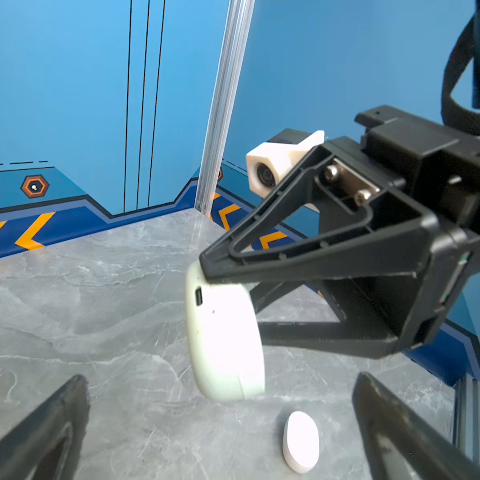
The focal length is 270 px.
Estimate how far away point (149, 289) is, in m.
0.51
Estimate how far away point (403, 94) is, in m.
0.49
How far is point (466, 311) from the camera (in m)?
0.50
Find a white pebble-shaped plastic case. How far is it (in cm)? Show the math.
Location: (301, 434)
Edge pixels: (283, 442), (319, 442)
Apparent span = 319 − 283 = 36 px
True span ≈ 4.7 cm
Depth = focal length × true span / apparent span = 270 × 4.7 / 36 = 35.2 cm
